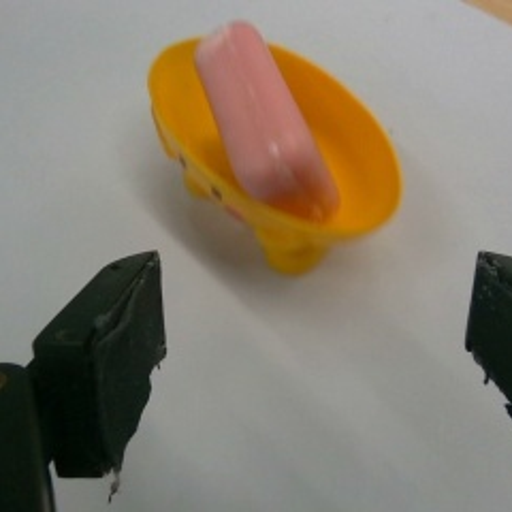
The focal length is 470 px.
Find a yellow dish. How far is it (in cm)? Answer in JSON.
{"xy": [342, 118], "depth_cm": 20.2}
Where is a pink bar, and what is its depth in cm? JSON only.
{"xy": [282, 173], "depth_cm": 15.7}
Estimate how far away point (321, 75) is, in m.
0.20
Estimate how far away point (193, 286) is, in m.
0.21
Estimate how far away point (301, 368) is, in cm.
19.4
